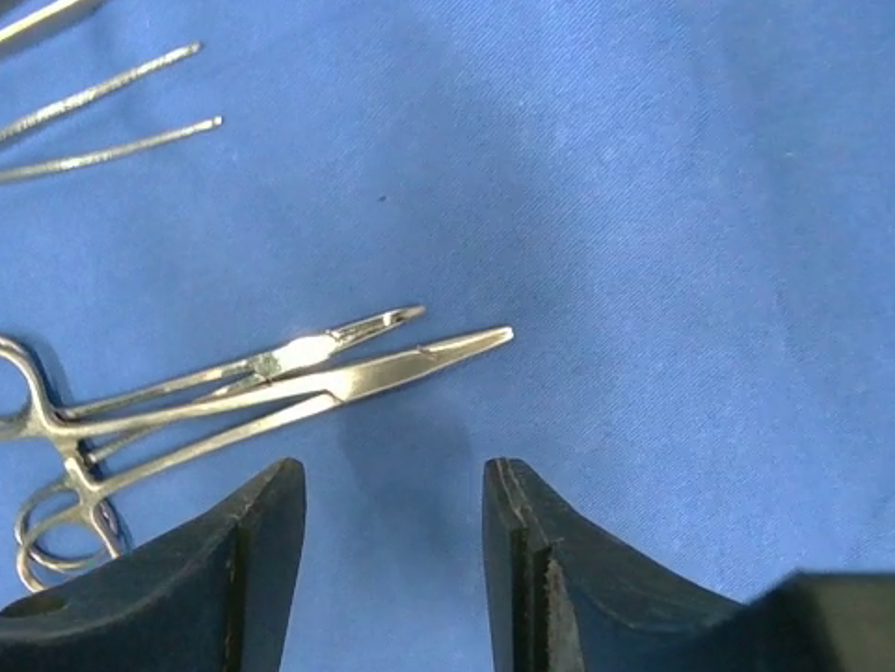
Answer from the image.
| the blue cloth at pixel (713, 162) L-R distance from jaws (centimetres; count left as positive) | -6.7 |
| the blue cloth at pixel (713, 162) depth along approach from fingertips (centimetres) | 4.9 |
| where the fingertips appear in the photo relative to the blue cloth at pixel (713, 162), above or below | below |
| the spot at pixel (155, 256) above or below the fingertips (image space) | above |
